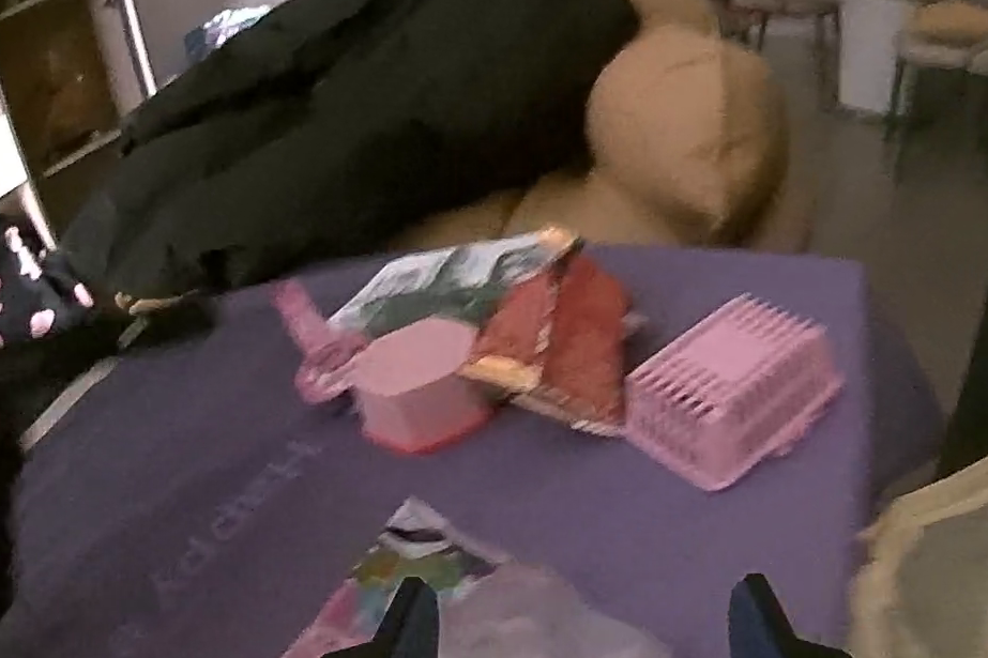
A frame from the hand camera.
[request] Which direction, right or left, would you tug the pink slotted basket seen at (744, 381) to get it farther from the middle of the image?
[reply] Right.
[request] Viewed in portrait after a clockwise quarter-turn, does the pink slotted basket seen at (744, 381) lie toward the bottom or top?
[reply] Bottom.
